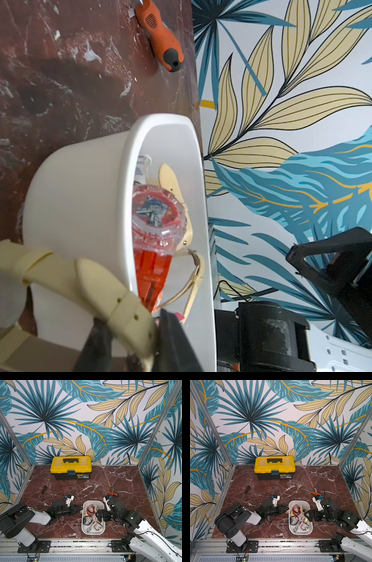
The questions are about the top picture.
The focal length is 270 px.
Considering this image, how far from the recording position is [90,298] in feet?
0.273

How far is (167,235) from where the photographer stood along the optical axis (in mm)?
135

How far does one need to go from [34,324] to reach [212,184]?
2.000 ft

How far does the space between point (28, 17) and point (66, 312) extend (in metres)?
0.143

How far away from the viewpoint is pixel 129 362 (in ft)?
0.293

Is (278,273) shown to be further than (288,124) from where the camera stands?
Yes

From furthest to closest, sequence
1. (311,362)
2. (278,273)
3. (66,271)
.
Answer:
1. (278,273)
2. (311,362)
3. (66,271)

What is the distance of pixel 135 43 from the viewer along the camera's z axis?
27.7 cm

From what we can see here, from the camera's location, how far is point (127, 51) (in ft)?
0.840

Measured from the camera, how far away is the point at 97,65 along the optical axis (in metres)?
0.200

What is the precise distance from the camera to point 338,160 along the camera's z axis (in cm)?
64.7

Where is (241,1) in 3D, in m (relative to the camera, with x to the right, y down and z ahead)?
(0.117, -0.381, 0.613)

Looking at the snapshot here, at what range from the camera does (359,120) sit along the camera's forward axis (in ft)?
2.039

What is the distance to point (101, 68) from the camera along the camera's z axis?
8.06 inches

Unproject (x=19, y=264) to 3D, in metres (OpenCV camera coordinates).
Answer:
(-0.060, 0.027, 0.091)

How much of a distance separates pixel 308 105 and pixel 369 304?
1.492 ft

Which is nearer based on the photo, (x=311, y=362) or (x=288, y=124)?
(x=311, y=362)

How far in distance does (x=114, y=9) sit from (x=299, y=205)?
0.583 m

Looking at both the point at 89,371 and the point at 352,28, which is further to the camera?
the point at 352,28

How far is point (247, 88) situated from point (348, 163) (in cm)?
25.5

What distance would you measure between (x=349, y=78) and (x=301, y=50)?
0.107m

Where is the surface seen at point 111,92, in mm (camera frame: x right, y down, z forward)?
(-64, -75, 221)

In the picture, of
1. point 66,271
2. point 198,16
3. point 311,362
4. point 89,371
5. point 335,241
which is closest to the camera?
point 89,371
